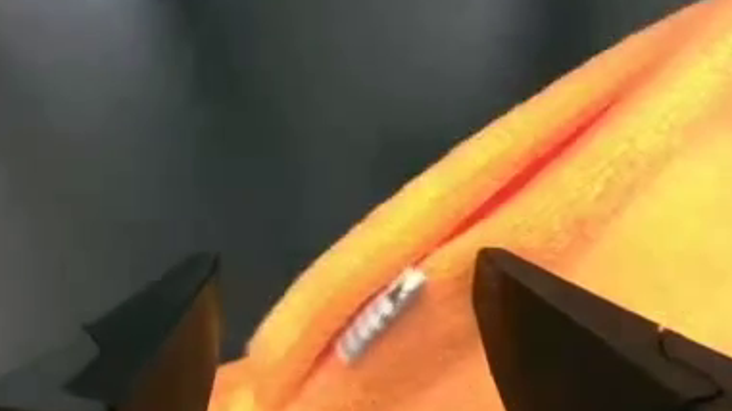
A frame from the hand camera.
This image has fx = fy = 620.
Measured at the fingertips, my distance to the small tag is 1.7 cm.
